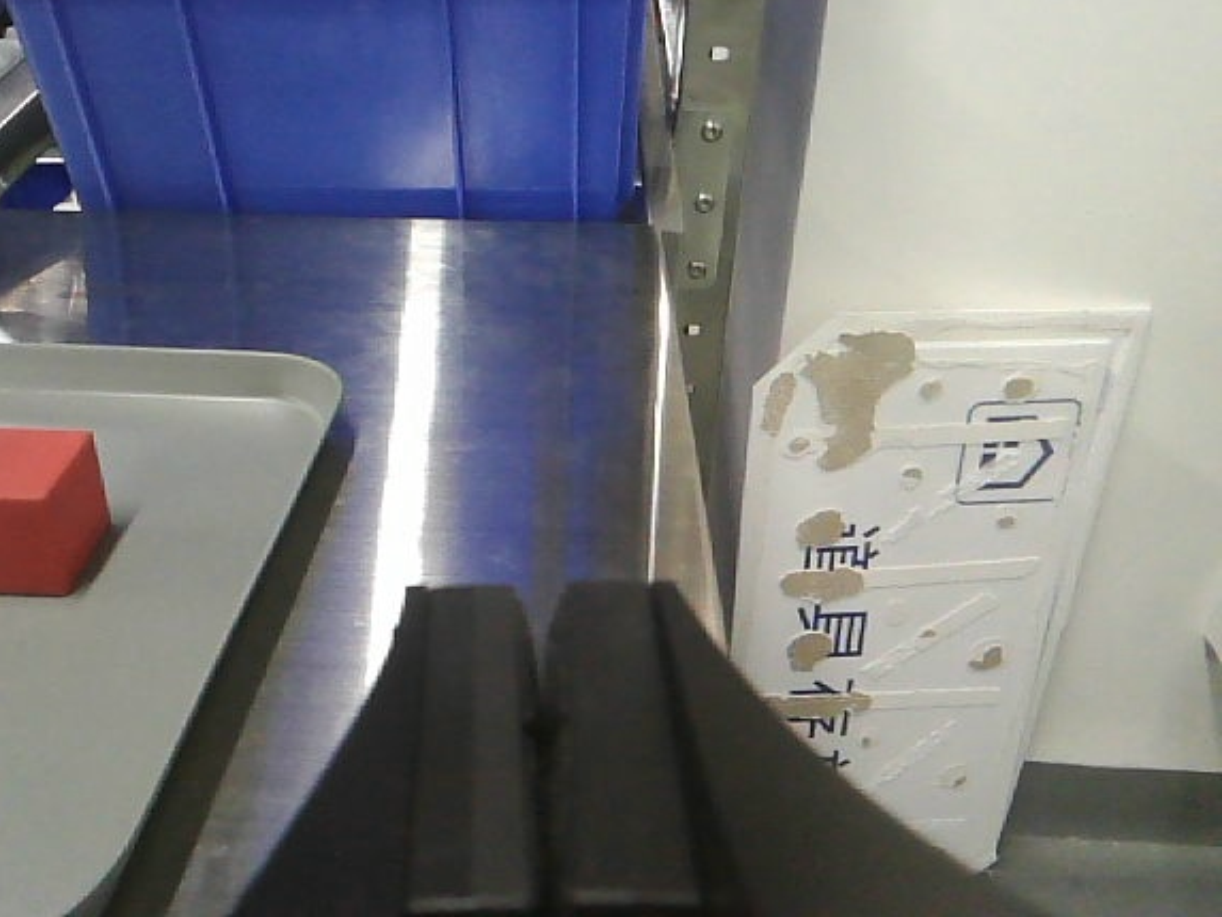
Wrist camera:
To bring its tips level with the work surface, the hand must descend 5 inches.
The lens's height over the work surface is 9 inches.
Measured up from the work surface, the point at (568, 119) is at 2 inches.
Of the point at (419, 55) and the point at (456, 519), the point at (456, 519) is lower.
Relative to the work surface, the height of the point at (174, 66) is 3 inches.
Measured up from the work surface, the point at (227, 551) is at 0 inches.
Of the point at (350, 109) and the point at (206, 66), the point at (350, 109) is lower.
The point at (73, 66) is 3 inches above the work surface.
